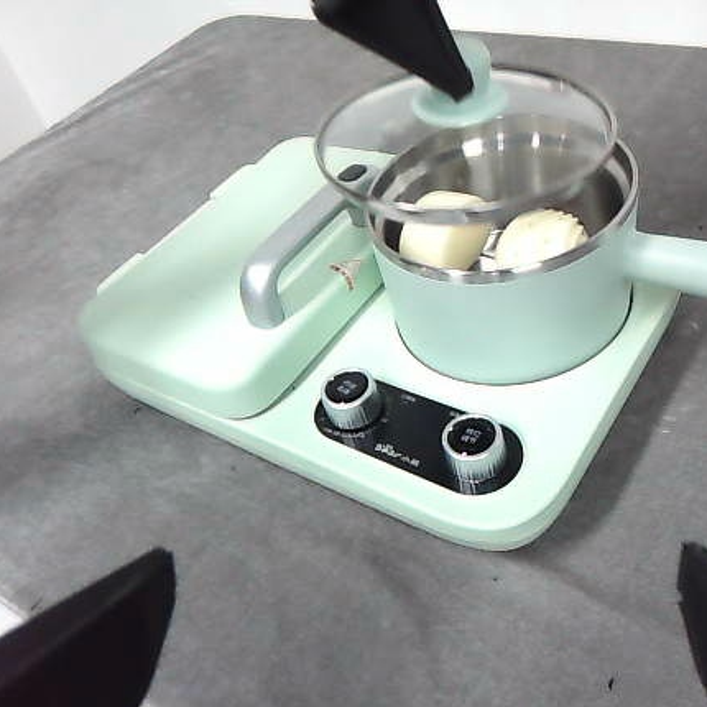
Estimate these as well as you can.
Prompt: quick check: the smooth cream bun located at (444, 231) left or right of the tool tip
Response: right

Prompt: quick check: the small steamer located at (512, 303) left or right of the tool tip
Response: right

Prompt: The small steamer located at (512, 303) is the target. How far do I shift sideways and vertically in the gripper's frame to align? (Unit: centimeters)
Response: right 4.5 centimeters, then down 2.6 centimeters

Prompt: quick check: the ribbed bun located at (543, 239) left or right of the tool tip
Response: right

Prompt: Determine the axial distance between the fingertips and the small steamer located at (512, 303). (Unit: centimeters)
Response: about 27.9 centimeters

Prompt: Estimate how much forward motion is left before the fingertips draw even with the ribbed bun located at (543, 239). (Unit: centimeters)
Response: about 31.4 centimeters

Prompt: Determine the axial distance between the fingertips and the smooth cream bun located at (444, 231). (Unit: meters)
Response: about 0.338 meters

